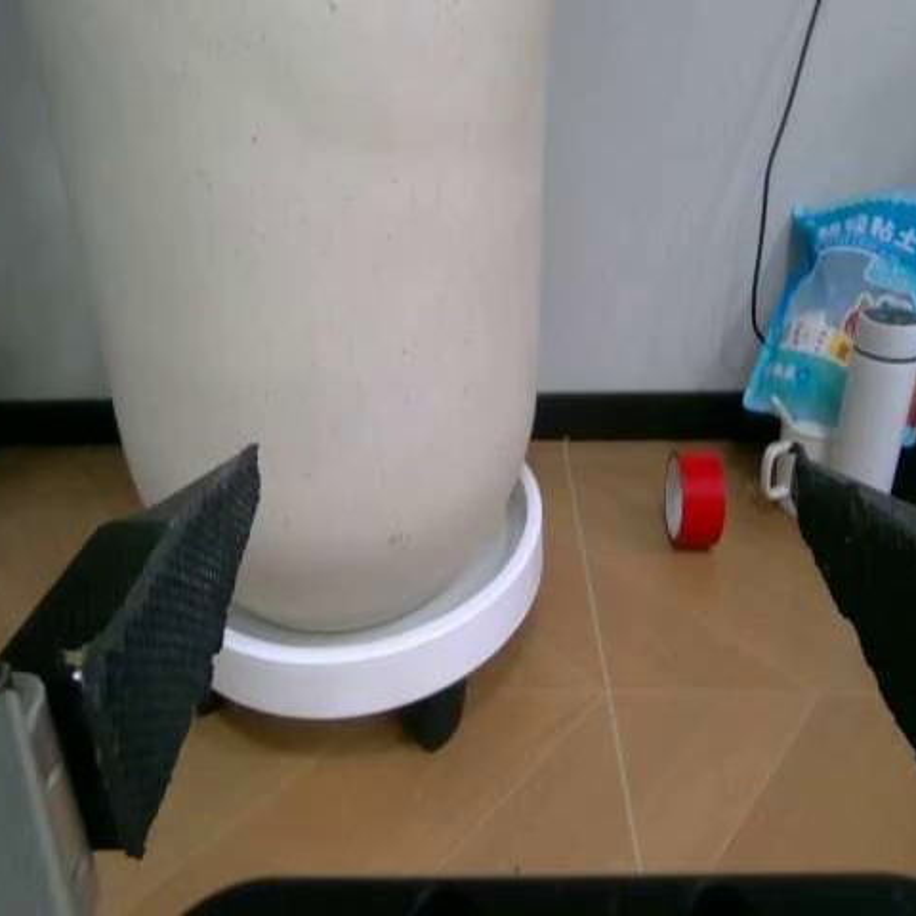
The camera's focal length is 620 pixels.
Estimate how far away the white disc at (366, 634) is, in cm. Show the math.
Physical size: about 29.0 cm
Edges: (233, 700), (540, 550)
Apparent size = sqrt((540 - 233)^2 + (700 - 550)^2) = 342 px
Depth = focal length * physical size / apparent size = 620 * 29.0 / 342 = 52.6 cm
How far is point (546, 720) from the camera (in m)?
0.579
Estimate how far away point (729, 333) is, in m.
0.933
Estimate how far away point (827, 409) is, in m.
0.756
